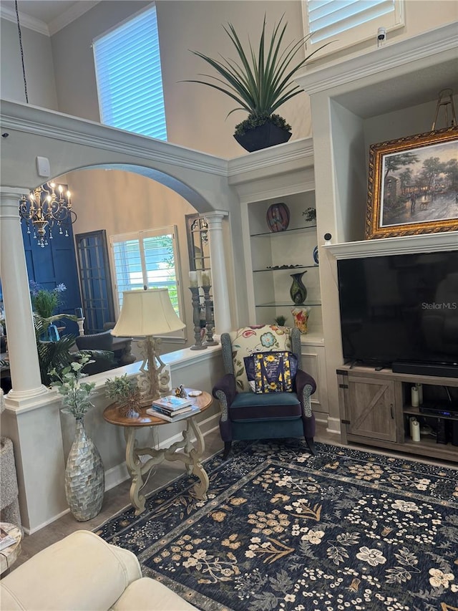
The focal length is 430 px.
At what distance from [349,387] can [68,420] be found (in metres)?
2.10

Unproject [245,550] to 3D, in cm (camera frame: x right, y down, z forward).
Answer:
(9, 132, 230)

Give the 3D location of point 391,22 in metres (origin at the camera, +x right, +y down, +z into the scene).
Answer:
(1.32, -2.30, 3.48)

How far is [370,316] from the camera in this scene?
337 centimetres

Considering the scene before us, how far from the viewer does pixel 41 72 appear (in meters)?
6.80

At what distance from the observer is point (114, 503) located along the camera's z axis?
9.51ft

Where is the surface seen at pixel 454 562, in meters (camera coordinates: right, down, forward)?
(1.10, 1.26, 2.08)

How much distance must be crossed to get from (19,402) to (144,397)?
0.80 meters

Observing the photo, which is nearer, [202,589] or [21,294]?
[202,589]

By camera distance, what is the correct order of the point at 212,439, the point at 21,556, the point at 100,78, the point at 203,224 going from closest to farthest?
the point at 21,556 → the point at 212,439 → the point at 203,224 → the point at 100,78

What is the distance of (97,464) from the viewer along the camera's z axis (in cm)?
276

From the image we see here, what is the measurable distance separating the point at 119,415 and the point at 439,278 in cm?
241

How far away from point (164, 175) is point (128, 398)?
1.90 meters

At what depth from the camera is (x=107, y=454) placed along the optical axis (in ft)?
10.3

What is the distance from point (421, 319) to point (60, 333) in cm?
569

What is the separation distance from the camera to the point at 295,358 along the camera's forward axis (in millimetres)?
3643

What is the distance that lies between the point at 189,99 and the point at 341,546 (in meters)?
5.07

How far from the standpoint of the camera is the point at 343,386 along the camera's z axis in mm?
3398

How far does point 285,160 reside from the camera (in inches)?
157

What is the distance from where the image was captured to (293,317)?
4512 millimetres

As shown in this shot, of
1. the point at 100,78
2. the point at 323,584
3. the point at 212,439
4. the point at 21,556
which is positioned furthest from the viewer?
the point at 100,78

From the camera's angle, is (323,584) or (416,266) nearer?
(323,584)

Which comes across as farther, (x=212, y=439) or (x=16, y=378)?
(x=212, y=439)
